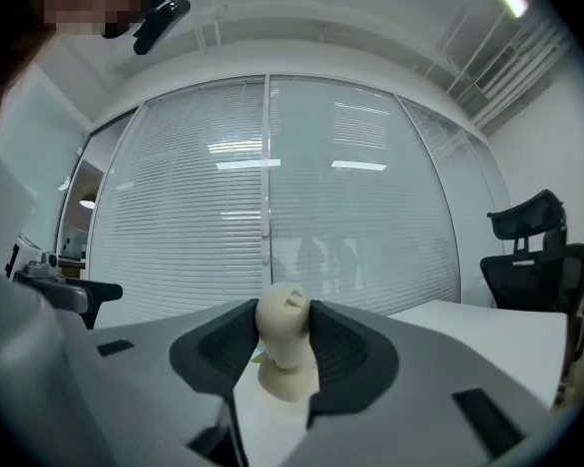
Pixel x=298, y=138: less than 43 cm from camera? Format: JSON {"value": false}
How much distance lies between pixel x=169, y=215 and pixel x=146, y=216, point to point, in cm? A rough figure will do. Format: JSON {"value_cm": 15}
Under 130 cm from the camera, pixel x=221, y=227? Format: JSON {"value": true}
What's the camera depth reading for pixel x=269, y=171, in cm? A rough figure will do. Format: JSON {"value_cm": 64}
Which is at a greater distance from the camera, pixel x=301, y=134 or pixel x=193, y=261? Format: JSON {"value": "pixel x=301, y=134"}
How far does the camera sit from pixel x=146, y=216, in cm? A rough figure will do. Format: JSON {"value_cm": 55}
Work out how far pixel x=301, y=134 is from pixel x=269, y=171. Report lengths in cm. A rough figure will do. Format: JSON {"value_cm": 29}
